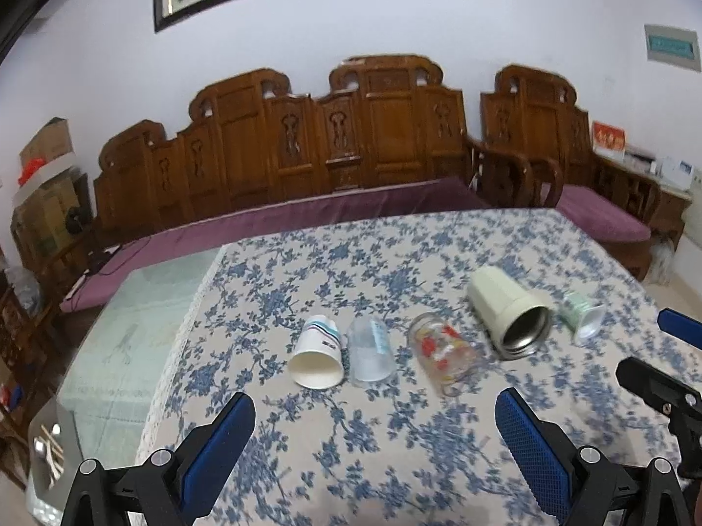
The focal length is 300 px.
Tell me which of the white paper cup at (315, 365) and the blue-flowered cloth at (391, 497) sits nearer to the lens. The blue-flowered cloth.
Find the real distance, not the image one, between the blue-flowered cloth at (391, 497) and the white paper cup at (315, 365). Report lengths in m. ~0.185 metres.
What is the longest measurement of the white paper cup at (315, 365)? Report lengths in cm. ~9.8 centimetres.
